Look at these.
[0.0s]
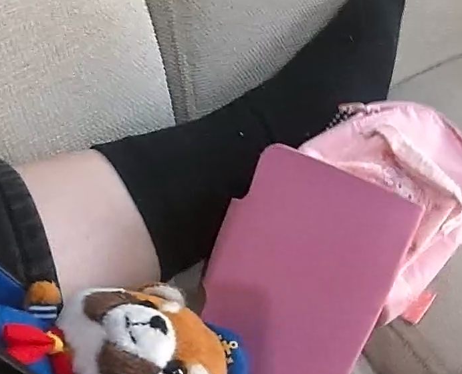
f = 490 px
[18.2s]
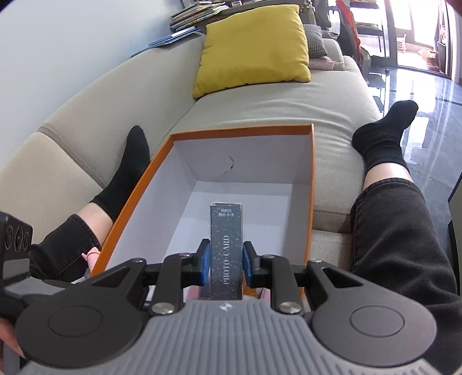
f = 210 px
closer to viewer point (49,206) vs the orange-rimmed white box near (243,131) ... orange-rimmed white box near (243,131)
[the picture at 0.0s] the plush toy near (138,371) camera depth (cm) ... 13.3
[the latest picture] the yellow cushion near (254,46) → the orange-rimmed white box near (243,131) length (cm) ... 52.8
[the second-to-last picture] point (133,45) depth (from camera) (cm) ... 29.3
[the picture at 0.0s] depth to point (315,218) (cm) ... 19.9
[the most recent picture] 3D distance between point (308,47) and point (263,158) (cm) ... 63.3
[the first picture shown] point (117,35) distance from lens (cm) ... 28.6
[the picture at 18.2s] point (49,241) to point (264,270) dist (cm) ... 41.2
